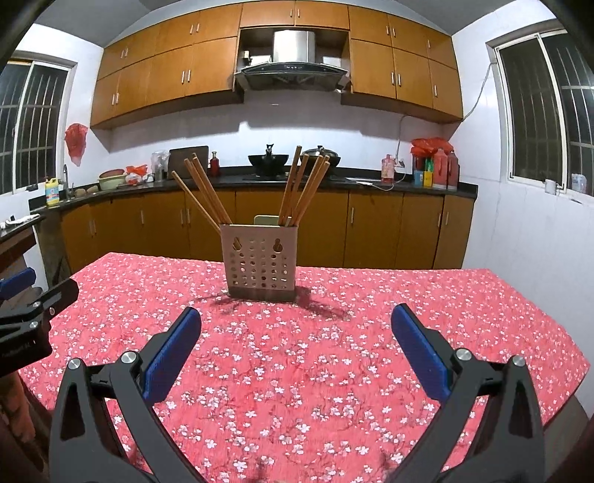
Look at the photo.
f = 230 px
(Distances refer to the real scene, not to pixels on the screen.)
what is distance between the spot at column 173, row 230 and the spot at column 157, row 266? about 1.17 meters
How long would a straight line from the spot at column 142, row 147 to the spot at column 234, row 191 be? about 1.39 meters
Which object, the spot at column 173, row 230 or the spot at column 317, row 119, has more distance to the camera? the spot at column 317, row 119
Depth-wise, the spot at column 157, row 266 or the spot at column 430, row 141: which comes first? the spot at column 157, row 266
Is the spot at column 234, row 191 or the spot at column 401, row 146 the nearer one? the spot at column 234, row 191
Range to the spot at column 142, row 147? about 1.83 meters
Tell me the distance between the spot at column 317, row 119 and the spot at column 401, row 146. about 0.84 meters
